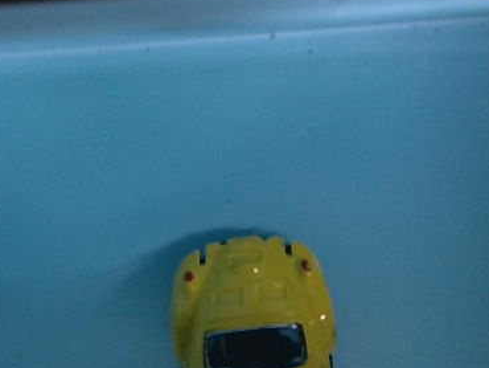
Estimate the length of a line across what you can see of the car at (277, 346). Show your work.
Physical size: about 4.4 cm
Opposite edges: (175, 349), (334, 345)
Size in the image = sqrt((334 - 175)^2 + (349 - 345)^2) = 159 px
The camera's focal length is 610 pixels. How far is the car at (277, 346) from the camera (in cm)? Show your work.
Distance from the camera = focal length * physical size / size in the image = 610 * 4.4 / 159 = 16.9 cm
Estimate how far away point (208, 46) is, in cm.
17.6
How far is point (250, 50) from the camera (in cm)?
17.6
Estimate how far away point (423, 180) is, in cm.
18.4
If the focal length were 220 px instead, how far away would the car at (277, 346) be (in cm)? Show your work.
Distance from the camera = focal length * physical size / size in the image = 220 * 4.4 / 159 = 6.1 cm
